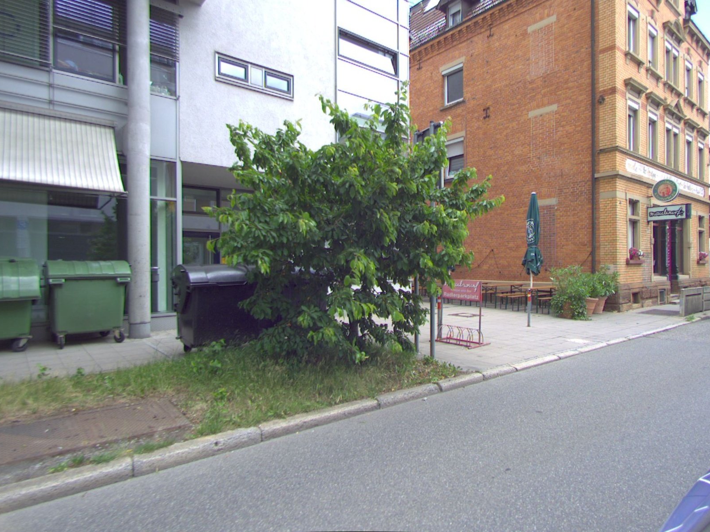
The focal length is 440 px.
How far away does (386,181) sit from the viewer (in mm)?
4949

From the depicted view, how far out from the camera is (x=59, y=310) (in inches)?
295

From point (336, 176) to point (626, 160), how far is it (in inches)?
515

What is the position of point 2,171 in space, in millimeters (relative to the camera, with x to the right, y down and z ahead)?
(-5421, -1403, 6822)

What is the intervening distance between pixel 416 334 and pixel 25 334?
22.9 ft

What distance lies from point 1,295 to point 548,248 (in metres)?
14.3

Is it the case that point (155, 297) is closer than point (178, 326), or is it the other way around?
point (178, 326)

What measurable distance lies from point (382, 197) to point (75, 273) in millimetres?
5694

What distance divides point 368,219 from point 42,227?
271 inches

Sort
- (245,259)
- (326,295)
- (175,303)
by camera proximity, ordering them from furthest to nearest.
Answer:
(175,303), (326,295), (245,259)

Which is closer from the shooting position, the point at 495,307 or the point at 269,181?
the point at 269,181

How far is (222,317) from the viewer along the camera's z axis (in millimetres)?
6817

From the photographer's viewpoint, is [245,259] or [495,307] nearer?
[245,259]

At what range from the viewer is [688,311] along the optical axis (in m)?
13.0

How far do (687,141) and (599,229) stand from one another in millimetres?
8116

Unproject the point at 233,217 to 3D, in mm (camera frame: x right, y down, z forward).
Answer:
(-1370, -532, 4982)

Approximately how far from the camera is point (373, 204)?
5.29 m

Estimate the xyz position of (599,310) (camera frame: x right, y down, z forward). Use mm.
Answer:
(7758, 1358, 13914)

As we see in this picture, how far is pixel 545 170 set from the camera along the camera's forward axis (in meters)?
16.0

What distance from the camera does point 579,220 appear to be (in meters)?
15.1

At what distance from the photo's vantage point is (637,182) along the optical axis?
49.4 feet

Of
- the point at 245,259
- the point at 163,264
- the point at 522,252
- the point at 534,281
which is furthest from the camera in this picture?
the point at 522,252

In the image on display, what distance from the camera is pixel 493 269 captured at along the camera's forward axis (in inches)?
704
